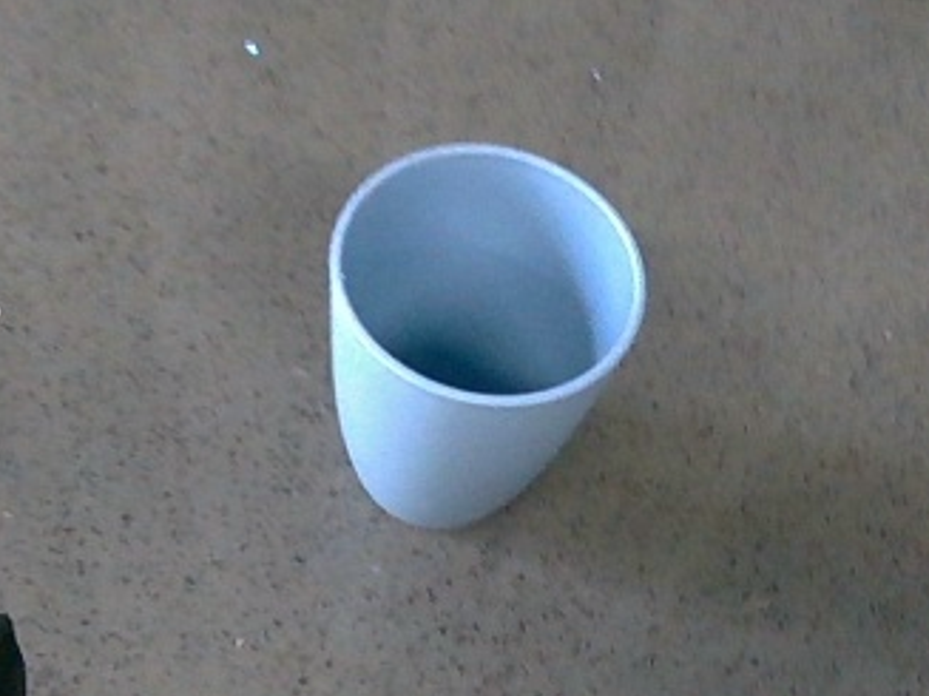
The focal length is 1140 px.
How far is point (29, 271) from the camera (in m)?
0.392
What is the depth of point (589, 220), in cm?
29.3
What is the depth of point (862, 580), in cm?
35.4
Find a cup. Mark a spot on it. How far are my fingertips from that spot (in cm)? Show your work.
Where the fingertips would meet: at (477, 659), depth ≈ 10.2 cm
Cup: at (484, 274), depth ≈ 32.8 cm
Ahead = object depth − fingertip depth = 32.8 − 10.2 = 22.6 cm
Right of the fingertips ≈ 2.2 cm
Down from the fingertips ≈ -6.4 cm
Distance = √(ahead² + right² + down²) = √(22.6² + 2.2² + (-6.4)²) = 23.6 cm
